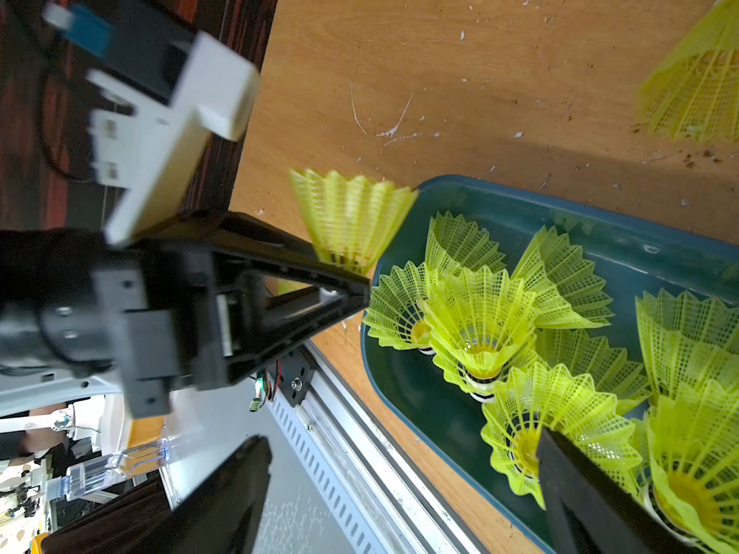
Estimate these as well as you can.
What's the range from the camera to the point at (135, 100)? 0.118 m.
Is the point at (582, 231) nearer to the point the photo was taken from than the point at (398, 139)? Yes.
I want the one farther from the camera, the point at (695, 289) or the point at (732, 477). The point at (695, 289).
